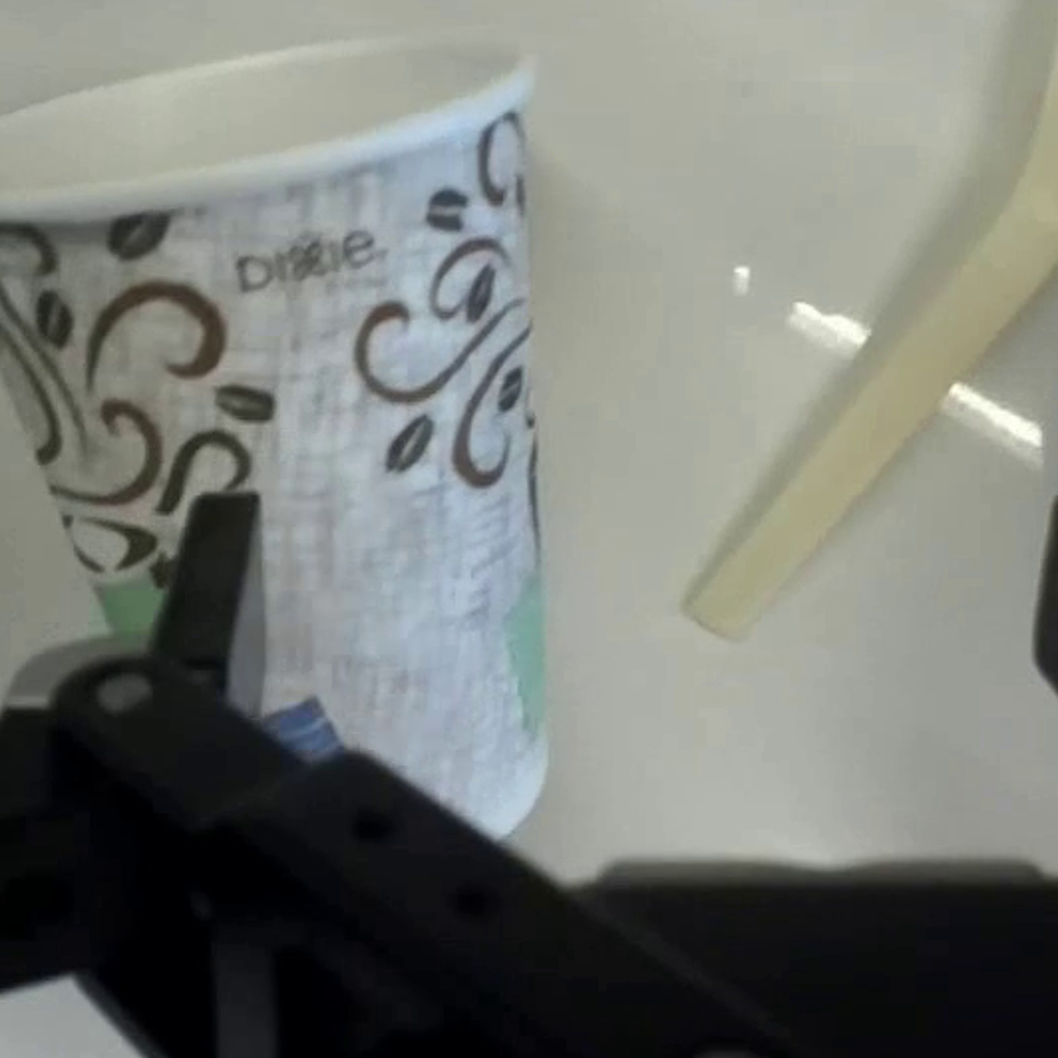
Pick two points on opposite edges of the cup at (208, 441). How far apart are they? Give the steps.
Actual size: about 7.0 cm
Opposite edges: (30, 445), (533, 434)
Size in pixels = sqrt((533 - 30)^2 + (445 - 434)^2) = 503 px
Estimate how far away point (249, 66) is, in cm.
24.1
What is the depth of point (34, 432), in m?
0.20
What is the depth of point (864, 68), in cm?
23.3
